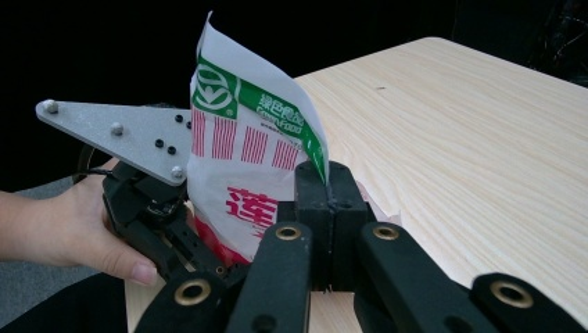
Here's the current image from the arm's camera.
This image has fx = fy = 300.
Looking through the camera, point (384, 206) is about 0.288 metres away.
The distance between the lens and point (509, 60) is 1.314 metres.
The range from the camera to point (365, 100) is 0.433 metres.
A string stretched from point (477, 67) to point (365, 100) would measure 0.204 metres.
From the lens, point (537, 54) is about 1.342 metres away.
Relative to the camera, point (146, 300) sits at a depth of 0.241 metres.
